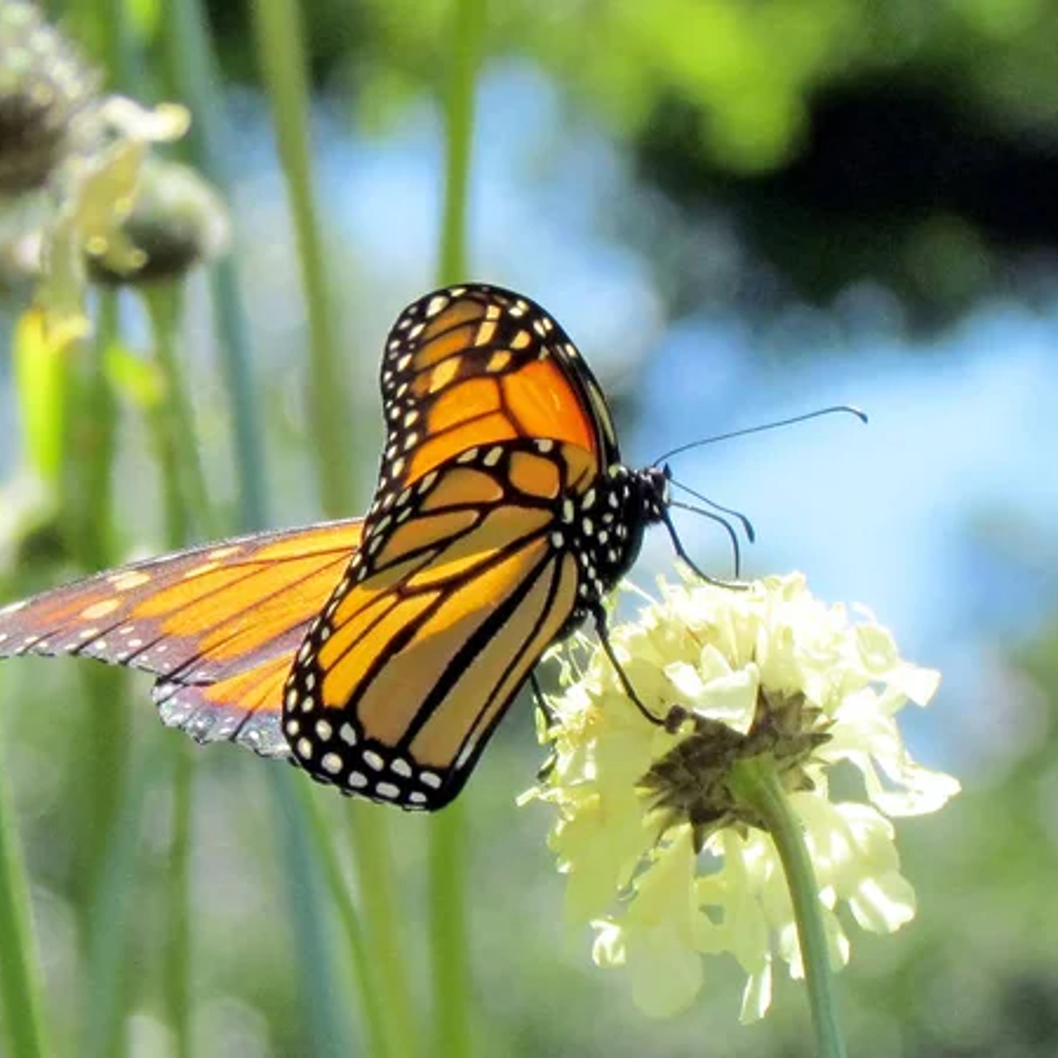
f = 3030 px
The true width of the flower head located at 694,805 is 40 millimetres.
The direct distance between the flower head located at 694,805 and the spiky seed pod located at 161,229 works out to 159 millimetres.
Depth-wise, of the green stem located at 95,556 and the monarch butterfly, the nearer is the monarch butterfly.
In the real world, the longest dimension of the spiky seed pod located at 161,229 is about 21 millimetres.
